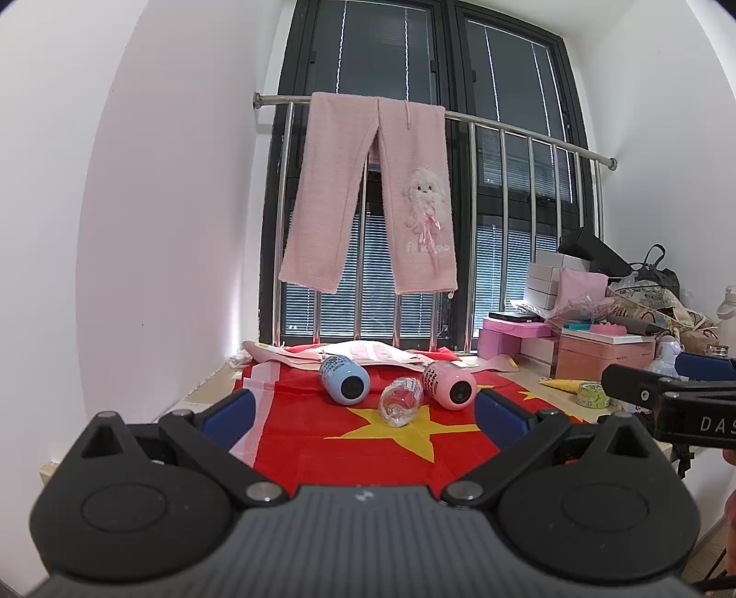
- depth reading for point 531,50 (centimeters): 127.0
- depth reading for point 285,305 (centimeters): 116.0
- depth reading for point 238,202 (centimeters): 98.0
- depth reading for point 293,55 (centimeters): 108.8
